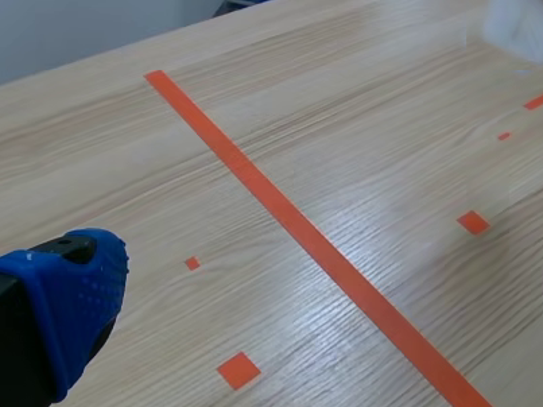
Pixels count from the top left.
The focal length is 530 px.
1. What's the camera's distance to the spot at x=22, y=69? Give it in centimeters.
about 108.0 centimeters
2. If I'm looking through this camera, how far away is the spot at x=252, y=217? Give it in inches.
about 16.1 inches
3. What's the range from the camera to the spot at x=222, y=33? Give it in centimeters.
about 60.1 centimeters
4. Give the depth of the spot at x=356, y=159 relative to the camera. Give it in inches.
about 17.9 inches
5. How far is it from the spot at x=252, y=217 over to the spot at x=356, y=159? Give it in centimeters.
about 11.0 centimeters
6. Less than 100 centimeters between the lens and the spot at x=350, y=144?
yes
